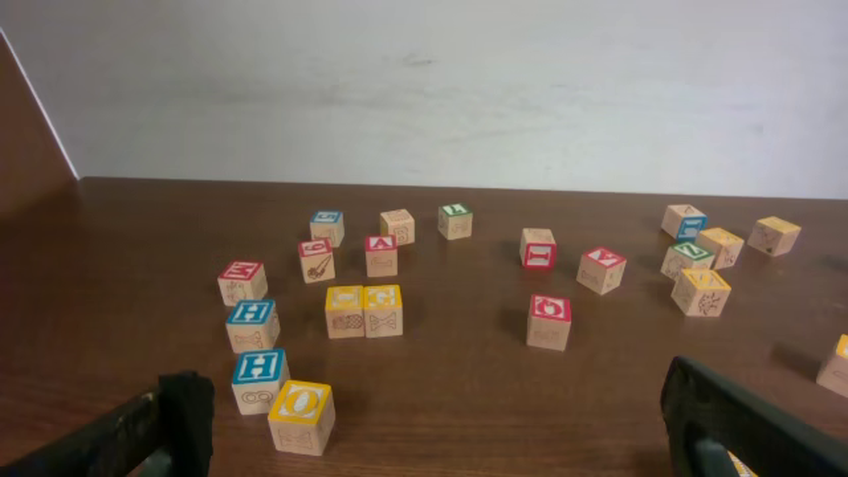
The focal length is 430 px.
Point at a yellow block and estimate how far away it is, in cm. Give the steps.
Position in the image: (301, 398)
Edge pixels: (276, 399), (325, 406)
Size in pixels = √((325 - 276)² + (406 - 399)²) = 49 px
Physical size ≈ 3.1 cm
Depth = focal length · physical size / size in pixels = 430 · 3.1 / 49 = 27.2 cm
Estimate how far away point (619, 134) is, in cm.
59.6
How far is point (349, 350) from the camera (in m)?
0.342
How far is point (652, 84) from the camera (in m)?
0.560
